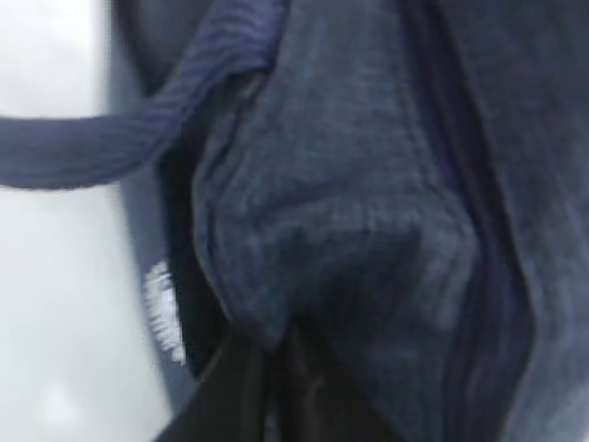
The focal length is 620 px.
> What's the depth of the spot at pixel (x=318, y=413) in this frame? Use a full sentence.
Looking through the camera, the spot at pixel (x=318, y=413) is about 8.4 cm away.
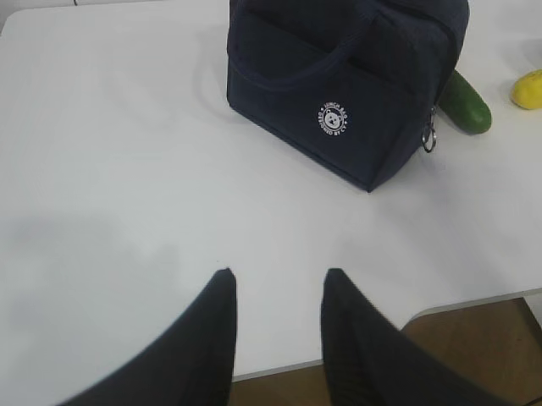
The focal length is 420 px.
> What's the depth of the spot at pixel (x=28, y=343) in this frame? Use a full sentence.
Looking through the camera, the spot at pixel (x=28, y=343) is about 33.9 cm away.
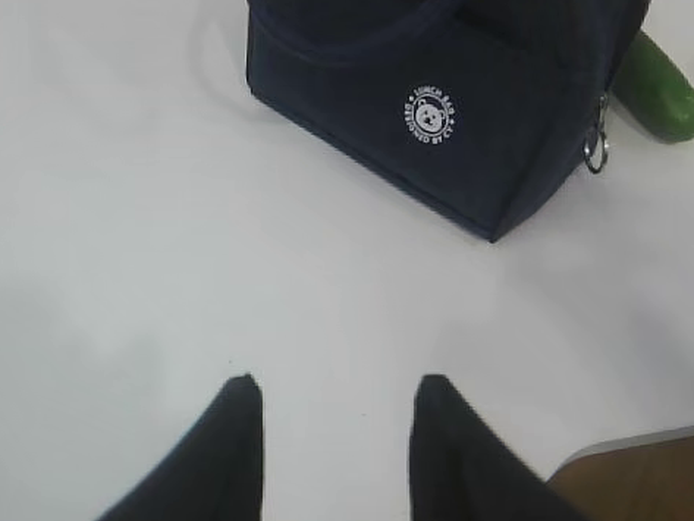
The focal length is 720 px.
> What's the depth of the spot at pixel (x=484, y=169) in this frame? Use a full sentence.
Looking through the camera, the spot at pixel (x=484, y=169) is about 41.5 cm away.
